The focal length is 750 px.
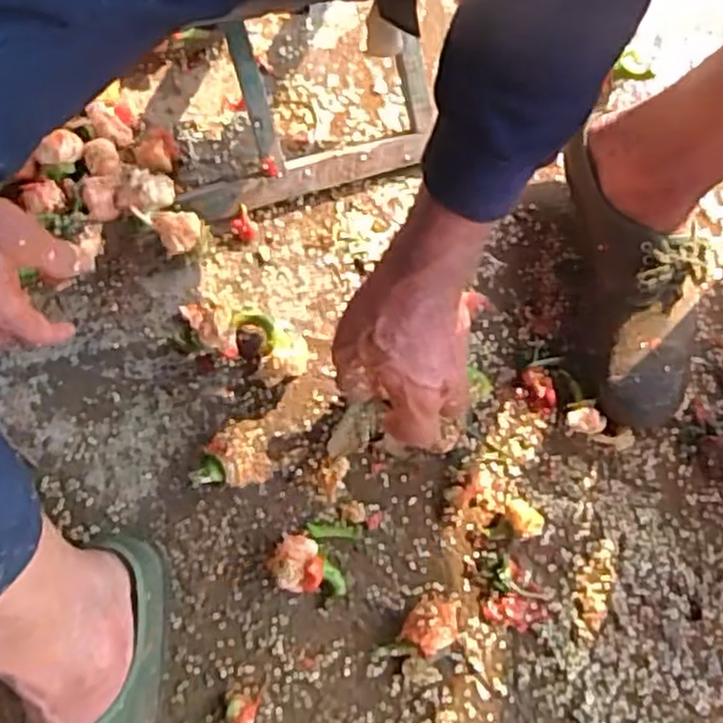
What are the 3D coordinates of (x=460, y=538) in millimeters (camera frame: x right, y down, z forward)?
(75, 130, 579)

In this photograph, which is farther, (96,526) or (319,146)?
(319,146)

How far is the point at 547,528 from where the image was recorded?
0.580 m

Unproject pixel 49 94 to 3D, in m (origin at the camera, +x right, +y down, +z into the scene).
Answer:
(-0.131, -0.112, 0.308)

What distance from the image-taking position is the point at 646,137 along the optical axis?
51.8 centimetres

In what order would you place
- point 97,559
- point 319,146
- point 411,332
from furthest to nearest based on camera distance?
point 319,146
point 97,559
point 411,332

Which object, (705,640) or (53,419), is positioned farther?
(53,419)

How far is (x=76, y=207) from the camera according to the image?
0.622 metres

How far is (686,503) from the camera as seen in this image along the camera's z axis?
581 mm

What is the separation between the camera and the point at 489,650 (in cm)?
56.1

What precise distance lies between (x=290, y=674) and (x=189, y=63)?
52.8 centimetres

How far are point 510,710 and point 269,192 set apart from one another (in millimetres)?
437

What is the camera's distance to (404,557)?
58.1 cm

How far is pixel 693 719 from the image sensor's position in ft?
1.773

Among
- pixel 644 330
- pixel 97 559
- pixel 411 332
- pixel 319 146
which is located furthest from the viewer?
pixel 319 146

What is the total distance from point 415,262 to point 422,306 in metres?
0.035

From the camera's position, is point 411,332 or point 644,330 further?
point 644,330

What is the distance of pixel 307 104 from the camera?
2.219ft

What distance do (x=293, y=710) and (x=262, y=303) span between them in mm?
301

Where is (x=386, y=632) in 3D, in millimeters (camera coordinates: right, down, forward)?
(19, 192, 569)

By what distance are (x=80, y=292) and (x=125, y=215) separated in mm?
75

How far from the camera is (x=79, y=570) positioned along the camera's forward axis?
1.561 feet

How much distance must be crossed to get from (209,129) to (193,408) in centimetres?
25.6
